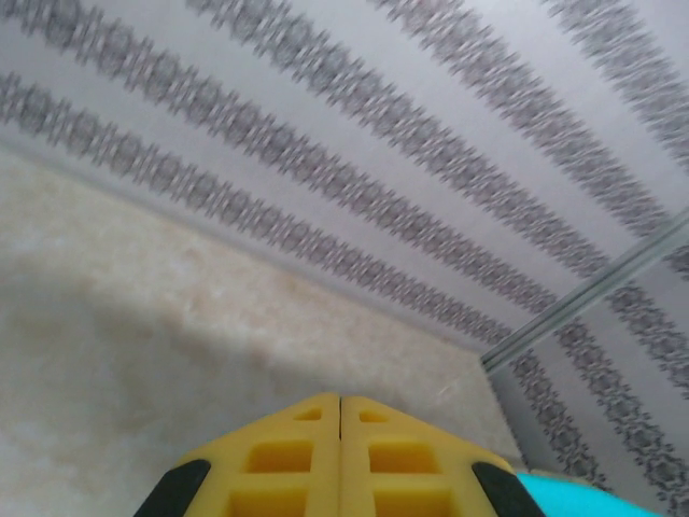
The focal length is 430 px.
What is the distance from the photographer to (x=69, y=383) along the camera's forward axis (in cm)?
43.2

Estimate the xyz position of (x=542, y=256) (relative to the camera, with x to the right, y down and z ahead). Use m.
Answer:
(0.425, -0.011, 0.875)

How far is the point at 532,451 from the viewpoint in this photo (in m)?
0.923

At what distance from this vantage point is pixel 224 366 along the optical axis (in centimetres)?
56.6

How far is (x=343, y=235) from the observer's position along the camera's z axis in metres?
0.773

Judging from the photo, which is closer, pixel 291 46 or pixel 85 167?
pixel 291 46

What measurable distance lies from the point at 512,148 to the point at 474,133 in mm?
80

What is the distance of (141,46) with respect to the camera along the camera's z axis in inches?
20.86

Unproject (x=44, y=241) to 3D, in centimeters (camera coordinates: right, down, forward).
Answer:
(-36.6, -2.5, 52.4)

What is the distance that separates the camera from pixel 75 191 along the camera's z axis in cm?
61.0

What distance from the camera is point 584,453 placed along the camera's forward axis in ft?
2.758

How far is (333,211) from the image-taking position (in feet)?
2.417

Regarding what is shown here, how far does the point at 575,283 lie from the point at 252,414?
30.48 inches

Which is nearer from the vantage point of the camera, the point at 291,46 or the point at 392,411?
the point at 392,411

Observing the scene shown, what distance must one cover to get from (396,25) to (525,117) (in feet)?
0.856

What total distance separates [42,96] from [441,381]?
2.719 ft

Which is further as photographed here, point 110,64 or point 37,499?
point 110,64
